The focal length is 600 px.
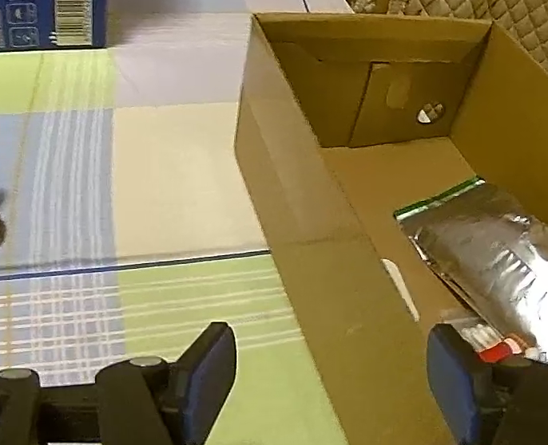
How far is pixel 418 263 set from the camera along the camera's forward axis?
0.42 meters

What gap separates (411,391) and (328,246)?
0.09 meters

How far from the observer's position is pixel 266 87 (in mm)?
363

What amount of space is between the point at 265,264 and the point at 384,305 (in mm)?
167

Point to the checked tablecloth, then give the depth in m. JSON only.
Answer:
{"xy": [72, 181], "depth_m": 0.426}

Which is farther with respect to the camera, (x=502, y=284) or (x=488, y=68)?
(x=488, y=68)

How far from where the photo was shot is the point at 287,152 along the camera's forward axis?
0.34 m

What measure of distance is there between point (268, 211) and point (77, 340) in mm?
150

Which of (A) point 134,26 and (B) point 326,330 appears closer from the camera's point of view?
(B) point 326,330

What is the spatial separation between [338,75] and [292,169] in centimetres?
13.3

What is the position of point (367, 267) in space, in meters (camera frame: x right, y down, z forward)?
(0.040, 0.020, 0.255)

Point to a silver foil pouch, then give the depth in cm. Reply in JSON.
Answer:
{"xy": [511, 261], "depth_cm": 36.9}

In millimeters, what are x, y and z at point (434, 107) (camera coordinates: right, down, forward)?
(137, -100, 496)

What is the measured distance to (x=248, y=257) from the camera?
1.329ft

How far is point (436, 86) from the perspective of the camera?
474mm

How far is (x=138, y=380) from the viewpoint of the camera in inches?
3.79

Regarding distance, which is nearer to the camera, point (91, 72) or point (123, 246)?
point (123, 246)

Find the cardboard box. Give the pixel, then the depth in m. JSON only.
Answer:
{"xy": [287, 197], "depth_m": 0.353}

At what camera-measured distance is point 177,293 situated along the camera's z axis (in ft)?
1.23

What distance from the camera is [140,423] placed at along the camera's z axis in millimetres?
82
